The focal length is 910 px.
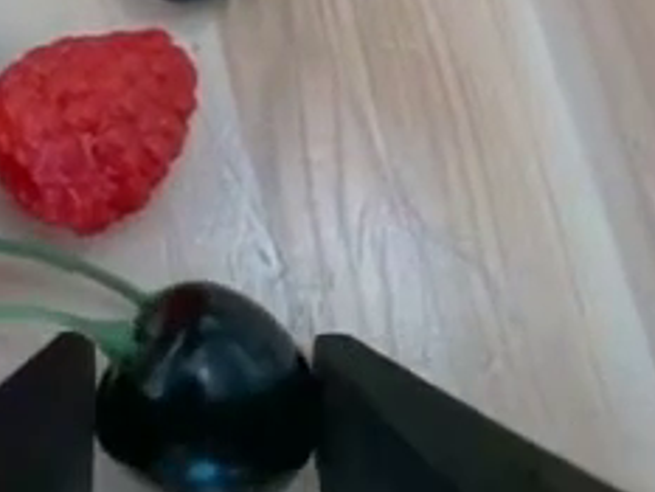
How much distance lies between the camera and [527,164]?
0.420 ft

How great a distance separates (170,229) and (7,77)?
2.9cm

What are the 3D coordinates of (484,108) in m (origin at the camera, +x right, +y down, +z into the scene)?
(0.020, -0.019, 0.128)

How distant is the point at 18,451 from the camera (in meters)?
0.070

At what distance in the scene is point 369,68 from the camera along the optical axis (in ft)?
0.414

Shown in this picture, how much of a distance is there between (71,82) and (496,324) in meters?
0.062

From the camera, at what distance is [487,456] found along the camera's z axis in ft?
0.256

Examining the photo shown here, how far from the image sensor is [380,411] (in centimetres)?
8.6

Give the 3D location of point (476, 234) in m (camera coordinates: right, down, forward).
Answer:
(0.018, -0.002, 0.125)

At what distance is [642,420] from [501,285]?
0.023 metres

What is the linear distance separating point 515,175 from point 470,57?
1.7cm

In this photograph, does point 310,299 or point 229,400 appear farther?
point 310,299

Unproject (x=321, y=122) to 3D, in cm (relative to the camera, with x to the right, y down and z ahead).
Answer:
(-0.1, -1.6, 12.3)

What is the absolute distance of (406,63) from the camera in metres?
0.127

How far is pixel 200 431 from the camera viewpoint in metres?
0.094

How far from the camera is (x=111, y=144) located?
0.100 meters

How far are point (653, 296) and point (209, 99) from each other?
6.2cm

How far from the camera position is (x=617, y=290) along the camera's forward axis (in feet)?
0.417

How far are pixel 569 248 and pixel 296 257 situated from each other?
0.116ft
